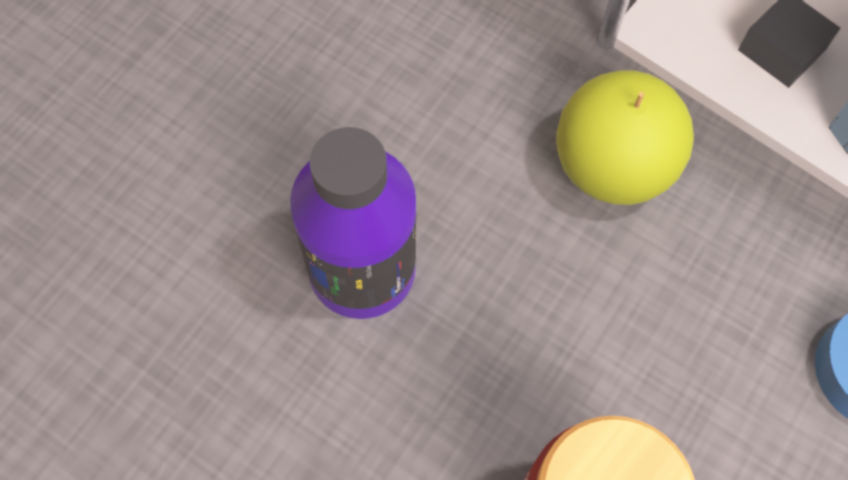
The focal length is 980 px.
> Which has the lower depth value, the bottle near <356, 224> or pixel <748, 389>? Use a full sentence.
Looking at the bottle near <356, 224> and pixel <748, 389>, what sits nearer the lens is the bottle near <356, 224>.
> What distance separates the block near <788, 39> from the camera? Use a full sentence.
The distance from the camera to the block near <788, 39> is 51.0 cm.
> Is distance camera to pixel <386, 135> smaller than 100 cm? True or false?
true
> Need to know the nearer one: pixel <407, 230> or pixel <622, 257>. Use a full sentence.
Between pixel <407, 230> and pixel <622, 257>, the one that comes first in depth is pixel <407, 230>.
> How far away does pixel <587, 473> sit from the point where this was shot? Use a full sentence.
As far as I can tell, pixel <587, 473> is 35.7 cm from the camera.
